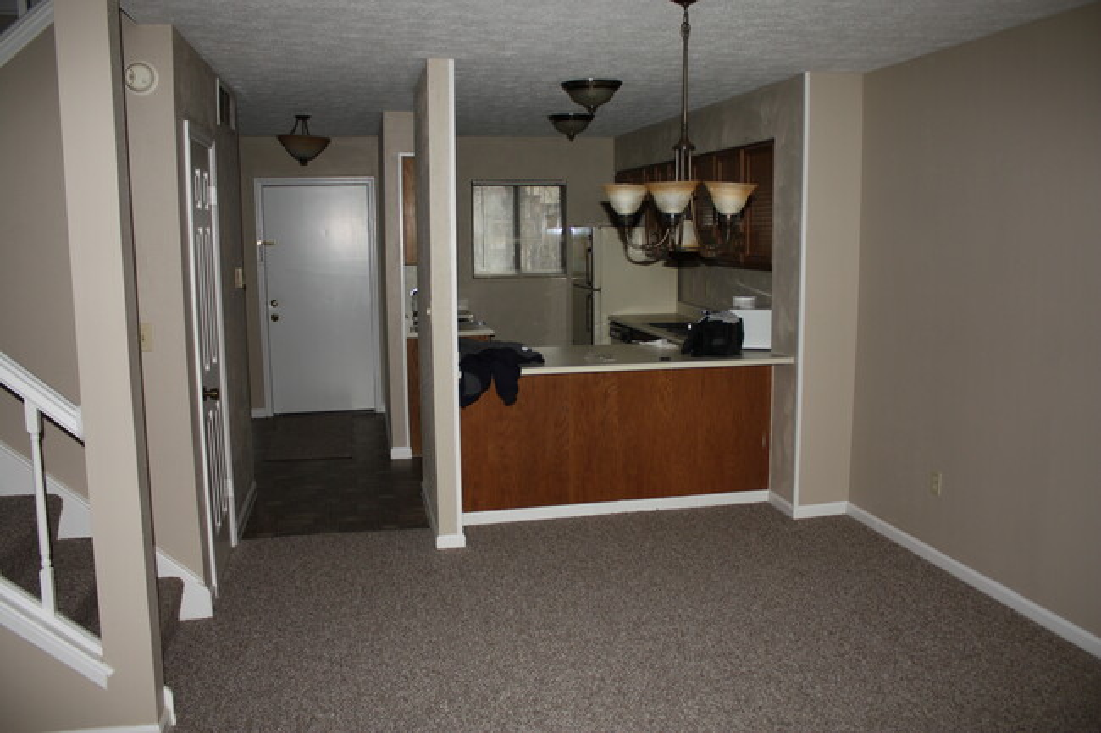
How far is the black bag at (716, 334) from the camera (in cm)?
525.4
